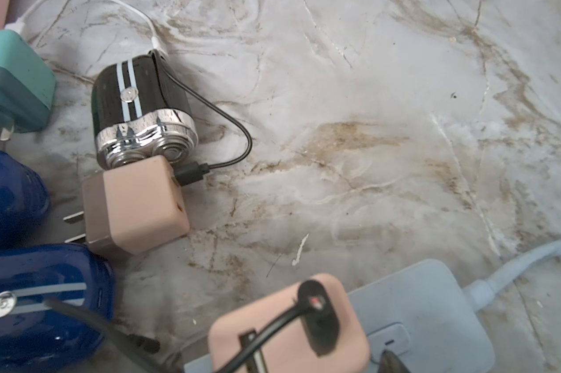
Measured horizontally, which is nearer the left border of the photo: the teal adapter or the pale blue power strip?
The teal adapter

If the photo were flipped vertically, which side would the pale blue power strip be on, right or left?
Right

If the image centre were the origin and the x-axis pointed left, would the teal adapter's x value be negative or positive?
Positive

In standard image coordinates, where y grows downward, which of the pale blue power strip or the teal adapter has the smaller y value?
The teal adapter

